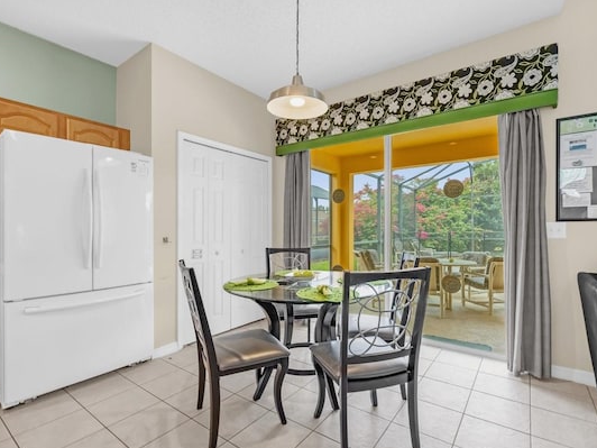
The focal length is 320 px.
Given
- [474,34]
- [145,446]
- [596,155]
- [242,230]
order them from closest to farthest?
[145,446] < [596,155] < [474,34] < [242,230]

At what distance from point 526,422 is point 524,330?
830 millimetres

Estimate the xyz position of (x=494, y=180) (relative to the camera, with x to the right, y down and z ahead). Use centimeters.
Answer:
(182, -41, 292)

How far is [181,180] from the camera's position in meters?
3.26

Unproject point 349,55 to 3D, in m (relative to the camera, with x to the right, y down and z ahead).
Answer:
(0.52, -1.70, 3.17)

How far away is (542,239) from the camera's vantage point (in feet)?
8.26

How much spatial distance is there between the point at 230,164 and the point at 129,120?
3.65 feet

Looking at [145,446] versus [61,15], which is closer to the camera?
[145,446]

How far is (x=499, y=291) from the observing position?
117 inches

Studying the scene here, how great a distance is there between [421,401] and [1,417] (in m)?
2.77

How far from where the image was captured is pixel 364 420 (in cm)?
202

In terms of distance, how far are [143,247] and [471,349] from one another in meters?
3.18

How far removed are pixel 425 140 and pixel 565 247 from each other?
61.6 inches

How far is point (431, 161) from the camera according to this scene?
3.31 meters

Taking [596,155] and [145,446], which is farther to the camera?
[596,155]

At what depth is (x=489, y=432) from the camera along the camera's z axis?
1872mm

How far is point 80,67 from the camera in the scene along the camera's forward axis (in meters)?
3.24

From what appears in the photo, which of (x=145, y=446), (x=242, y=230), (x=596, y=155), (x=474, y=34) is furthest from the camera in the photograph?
(x=242, y=230)

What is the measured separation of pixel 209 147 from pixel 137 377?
2324 millimetres

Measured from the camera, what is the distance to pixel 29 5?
99.0 inches

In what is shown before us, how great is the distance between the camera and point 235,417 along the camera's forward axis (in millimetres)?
2081

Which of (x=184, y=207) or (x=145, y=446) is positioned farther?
(x=184, y=207)

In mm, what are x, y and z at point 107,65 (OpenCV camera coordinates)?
(-2039, -1692, 3432)
